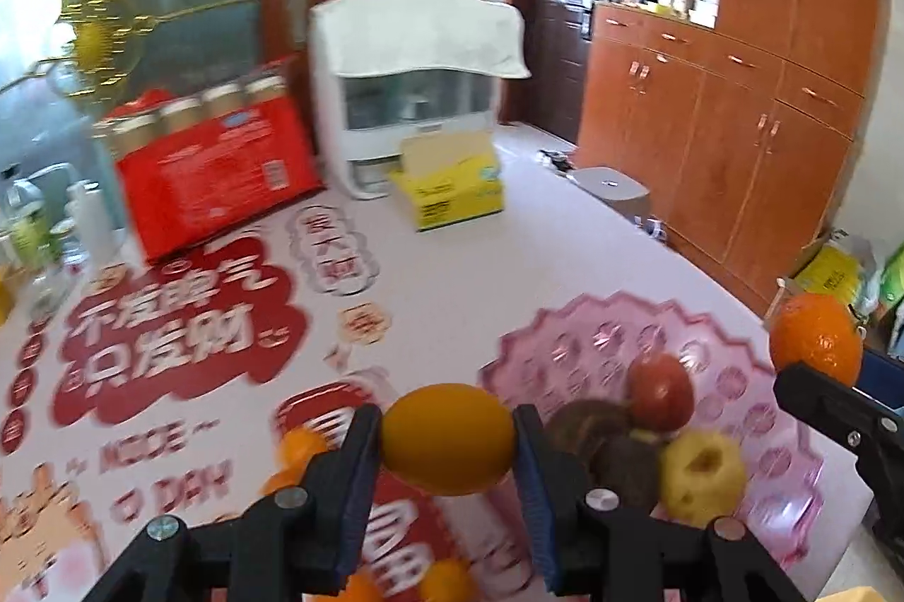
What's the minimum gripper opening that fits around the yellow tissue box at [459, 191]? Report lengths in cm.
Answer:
14.7
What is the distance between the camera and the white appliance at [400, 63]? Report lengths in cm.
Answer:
47.9
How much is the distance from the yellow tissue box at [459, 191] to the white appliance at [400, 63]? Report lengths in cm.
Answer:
18.4
